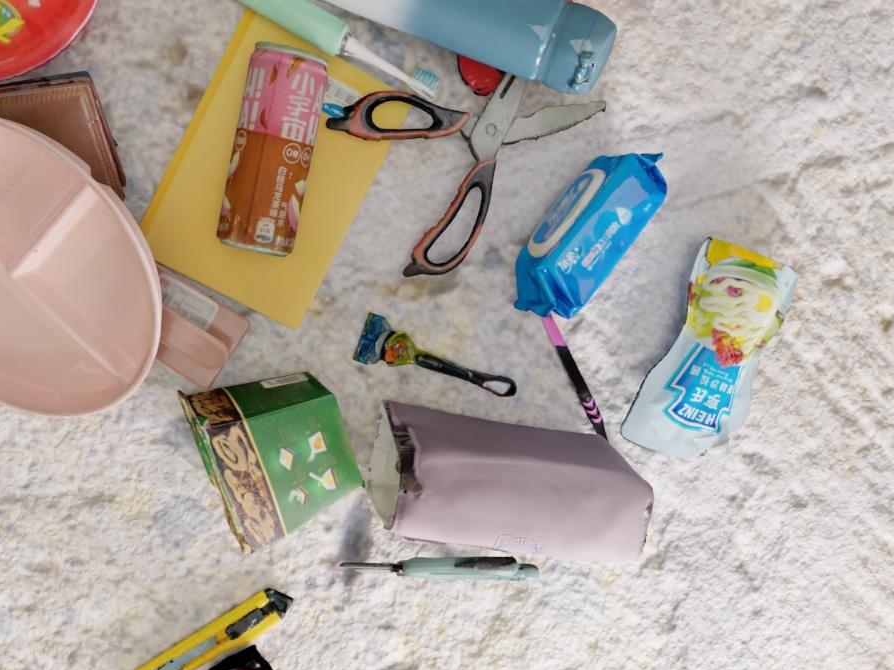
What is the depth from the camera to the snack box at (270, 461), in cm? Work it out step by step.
Edges: (215, 388), (273, 542)
Real size across the view ~ 12.7 cm
Size in pixels = sqrt((273 - 215)**2 + (542 - 388)**2) = 165 px
Focal length ~ 920 px
Distance from the camera = focal length * real size / size in pixels = 920 * 12.7 / 165 = 70.8 cm
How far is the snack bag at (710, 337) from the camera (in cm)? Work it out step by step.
Edges: (759, 254), (669, 455)
Real size across the view ~ 19.3 cm
Size in pixels = sqrt((759 - 669)**2 + (455 - 254)**2) = 220 px
Distance from the camera = focal length * real size / size in pixels = 920 * 19.3 / 220 = 80.7 cm
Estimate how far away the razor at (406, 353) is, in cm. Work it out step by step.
Edges: (360, 335), (516, 387)
Real size across the view ~ 13.7 cm
Size in pixels = sqrt((516 - 360)**2 + (387 - 335)**2) = 164 px
Distance from the camera = focal length * real size / size in pixels = 920 * 13.7 / 164 = 76.9 cm
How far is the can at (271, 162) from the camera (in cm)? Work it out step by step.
Edges: (293, 48), (251, 251)
Real size across the view ~ 15.3 cm
Size in pixels = sqrt((293 - 251)**2 + (251 - 48)**2) = 207 px
Distance from the camera = focal length * real size / size in pixels = 920 * 15.3 / 207 = 68.0 cm
